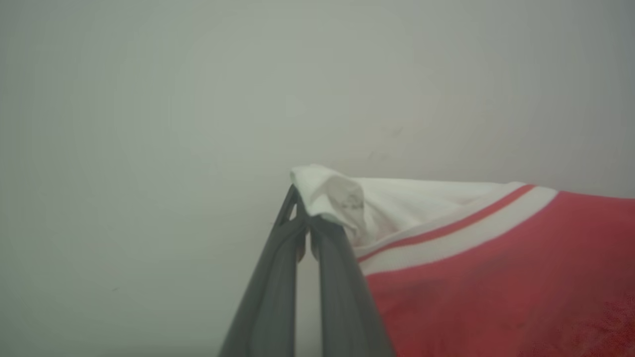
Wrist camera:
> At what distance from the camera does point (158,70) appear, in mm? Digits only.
256
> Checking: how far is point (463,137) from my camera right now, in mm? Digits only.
265
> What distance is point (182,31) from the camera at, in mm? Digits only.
241
